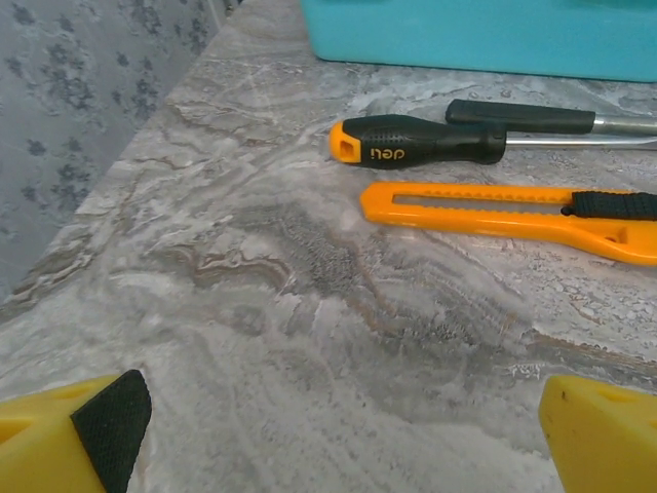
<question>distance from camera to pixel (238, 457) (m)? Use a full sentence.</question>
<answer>Relative to the camera, pixel (238, 457) sits at a depth of 0.160 m.</answer>
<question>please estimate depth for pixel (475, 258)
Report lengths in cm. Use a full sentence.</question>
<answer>Relative to the camera, pixel (475, 258) sits at a depth of 19.7 cm.</answer>
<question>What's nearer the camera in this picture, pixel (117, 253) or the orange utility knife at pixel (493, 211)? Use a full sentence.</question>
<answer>Out of pixel (117, 253) and the orange utility knife at pixel (493, 211), closest to the camera is the orange utility knife at pixel (493, 211).</answer>
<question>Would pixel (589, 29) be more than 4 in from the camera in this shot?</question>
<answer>yes</answer>
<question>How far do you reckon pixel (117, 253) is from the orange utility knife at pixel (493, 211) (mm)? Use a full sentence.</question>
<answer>Pixel (117, 253) and the orange utility knife at pixel (493, 211) are 210 mm apart.</answer>
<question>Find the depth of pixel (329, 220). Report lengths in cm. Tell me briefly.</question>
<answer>Measured from the camera, pixel (329, 220) is 22.5 cm away.</answer>
